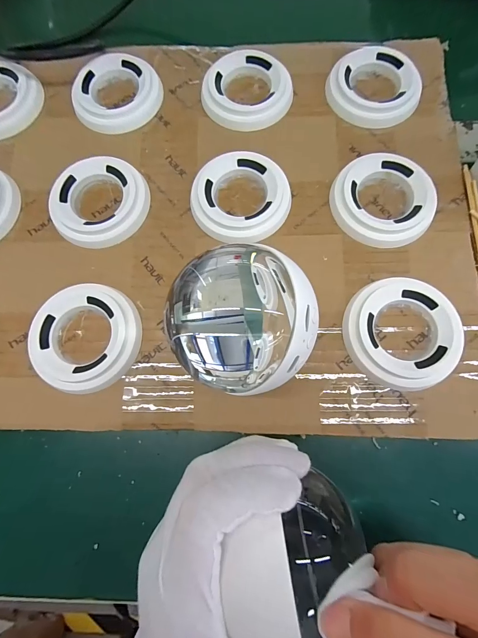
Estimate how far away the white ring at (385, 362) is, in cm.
20.1
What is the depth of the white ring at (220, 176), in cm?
23.0
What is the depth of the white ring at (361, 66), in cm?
25.1
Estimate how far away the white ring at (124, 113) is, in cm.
25.7
